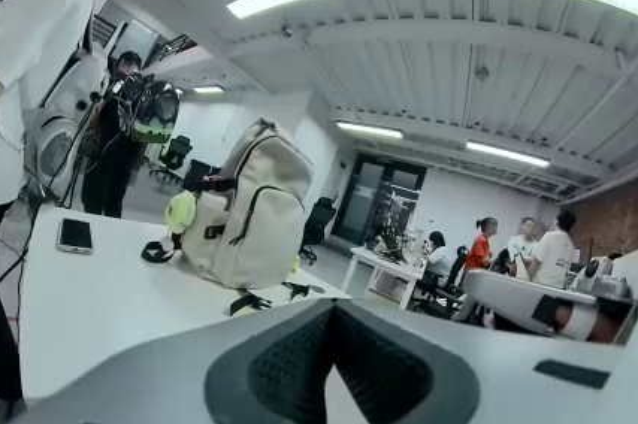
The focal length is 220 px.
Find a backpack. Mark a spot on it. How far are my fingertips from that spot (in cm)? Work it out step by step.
Where the fingertips would meet: pixel (346, 295), depth ~ 11.0 cm
Backpack: pixel (244, 236), depth ~ 51.2 cm
Forward = object depth - fingertip depth = 51.2 - 11.0 = 40.2 cm
Right of the fingertips ~ -21.4 cm
Down from the fingertips ~ 5.3 cm
Straight-line distance = sqrt(forward**2 + right**2 + down**2) = sqrt(40.2**2 + (-21.4)**2 + 5.3**2) = 45.8 cm
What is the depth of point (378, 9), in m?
1.779
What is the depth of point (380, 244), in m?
2.077
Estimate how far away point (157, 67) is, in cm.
430.1
